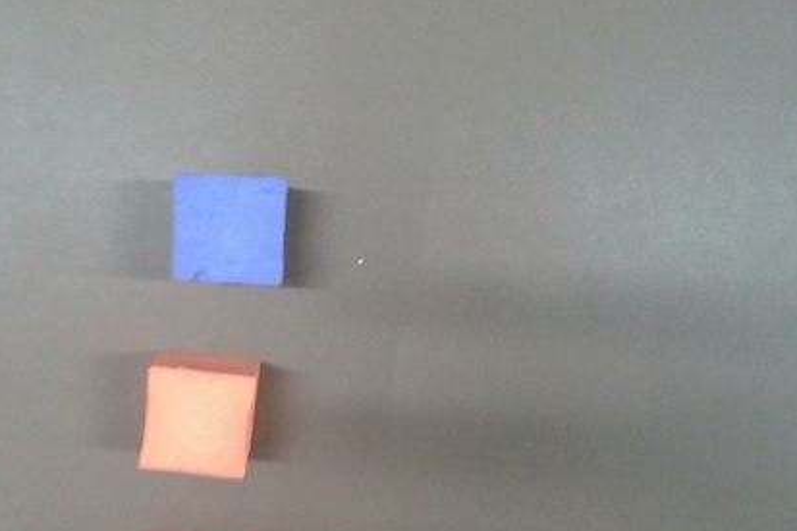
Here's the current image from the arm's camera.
Prompt: Rotate the picture 90 degrees clockwise: which edge, top or bottom, is the purple-blue block at (226, 215) now closer to?
Response: top

Prompt: Would you need to add to the orange block at (201, 394)'s x-coordinate to reach the centre's x?
Response: yes

